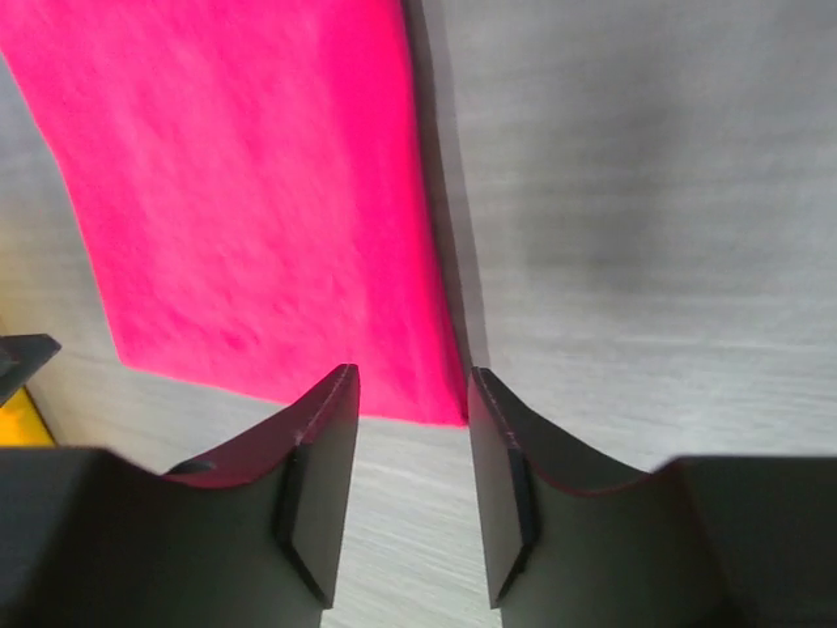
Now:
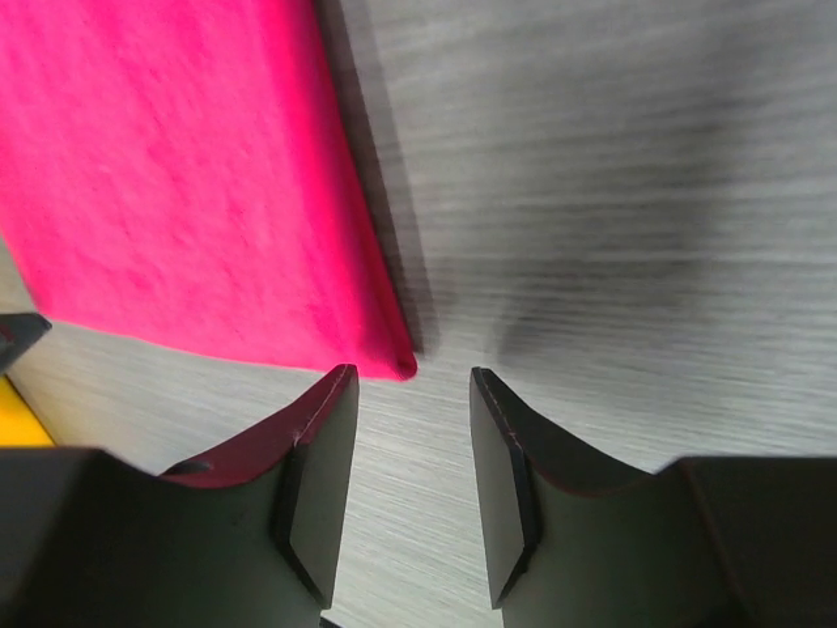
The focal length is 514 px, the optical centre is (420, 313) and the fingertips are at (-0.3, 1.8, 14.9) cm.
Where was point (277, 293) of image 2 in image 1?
[368, 356]
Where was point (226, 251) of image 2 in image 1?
[324, 321]
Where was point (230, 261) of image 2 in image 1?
[327, 328]
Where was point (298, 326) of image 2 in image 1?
[384, 383]
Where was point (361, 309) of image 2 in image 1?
[436, 370]
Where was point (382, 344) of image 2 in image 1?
[450, 399]
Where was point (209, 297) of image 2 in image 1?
[302, 357]
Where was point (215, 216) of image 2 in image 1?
[318, 293]
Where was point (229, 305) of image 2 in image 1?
[320, 364]
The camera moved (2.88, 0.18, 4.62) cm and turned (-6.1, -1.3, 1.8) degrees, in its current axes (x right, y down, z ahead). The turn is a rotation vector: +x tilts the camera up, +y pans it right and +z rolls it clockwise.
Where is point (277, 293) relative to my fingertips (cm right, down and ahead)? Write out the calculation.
Same point in image 1: (368, 356)
Lens distortion: small
Corrected for the turn = (368, 356) rotated by (6.1, 1.3, -1.8) degrees = (380, 303)
Parallax in x = 380 - 277 = 103 px
Pixels from centre = 380 - 420 = -40 px
Depth = (focal length * move right - pixels from centre * move ahead) / parallax = (514 * 2.88 - (-40) * 4.62) / 103 = (1480.32 - (-184.8)) / 103 = 1665.12 / 103 = 16.2 cm
Right of the camera = (x - centre x) * depth / focal length = (277 - 420) * 16.2 / 514 = -4.5 cm
Down from the camera = (y - centre y) * depth / focal length = (293 - 313) * 16.2 / 514 = -0.6 cm
From the fingertips = (right, down, depth) - fingertips = (-4.5, -0.6, 16.2) - (-0.3, 1.8, 14.9) = (-4.2, -2.4, 1.3) cm
Would the fingertips close on that exact spot? no
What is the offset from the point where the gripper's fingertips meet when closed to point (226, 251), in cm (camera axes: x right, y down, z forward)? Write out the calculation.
Same point in image 1: (324, 321)
Lens distortion: small
Corrected for the turn = (324, 321) rotated by (6.1, 1.3, -1.8) degrees = (335, 269)
Parallax in x = 335 - 226 = 109 px
Pixels from centre = 335 - 420 = -85 px
Depth = (focal length * move right - pixels from centre * move ahead) / parallax = (514 * 2.88 - (-85) * 4.62) / 109 = (1480.32 - (-392.7)) / 109 = 1873.02 / 109 = 17.2 cm
Right of the camera = (x - centre x) * depth / focal length = (226 - 420) * 17.2 / 514 = -6.5 cm
Down from the camera = (y - centre y) * depth / focal length = (251 - 313) * 17.2 / 514 = -2.1 cm
From the fingertips = (right, down, depth) - fingertips = (-6.5, -2.1, 17.2) - (-0.3, 1.8, 14.9) = (-6.2, -3.9, 2.3) cm
Would the fingertips close on that exact spot? no
